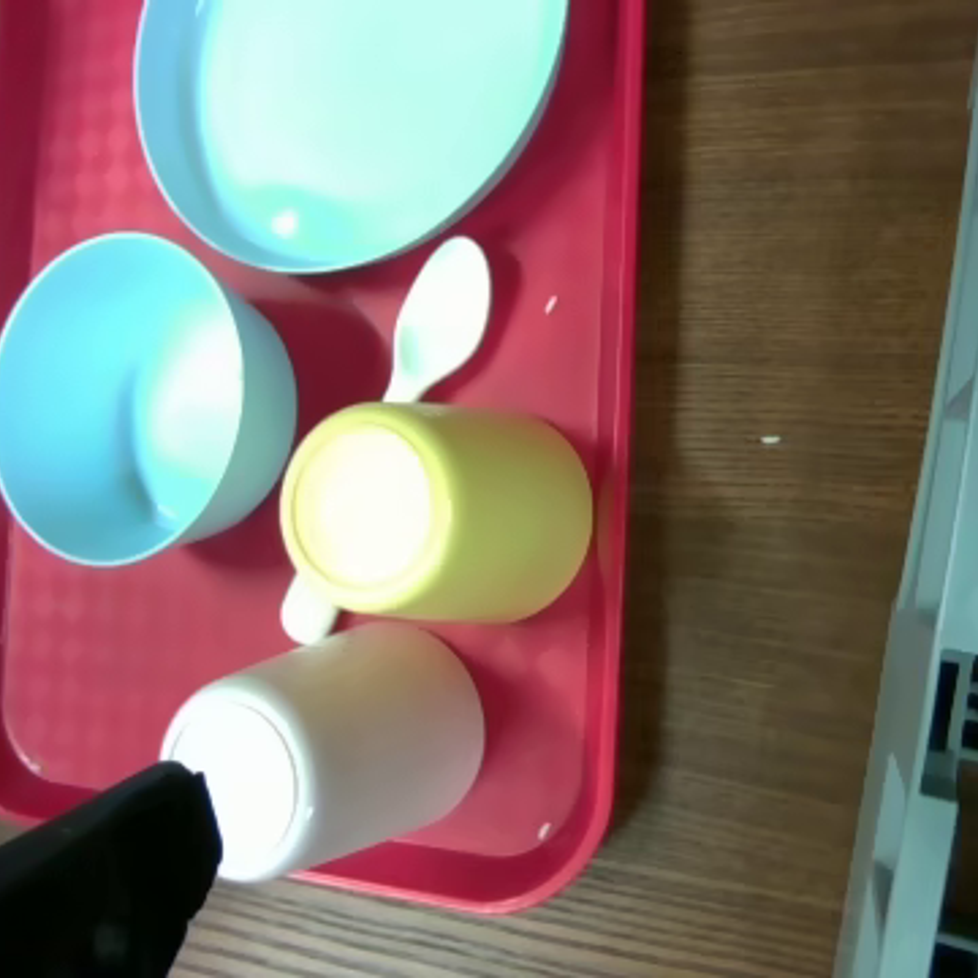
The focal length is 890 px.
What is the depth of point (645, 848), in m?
0.29
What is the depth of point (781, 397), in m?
0.28
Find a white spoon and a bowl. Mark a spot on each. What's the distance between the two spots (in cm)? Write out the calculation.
White spoon: at (446, 308), depth ~ 30.7 cm
Bowl: at (139, 384), depth ~ 35.3 cm
Offset across the image ~ 13.4 cm
Depth offset = 35.3 - 30.7 = 4.6 cm
Straight-line distance = sqrt(offset across the image**2 + depth offset**2) = sqrt(13.4**2 + 4.6**2) = 14.2 cm
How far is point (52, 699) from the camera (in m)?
0.37
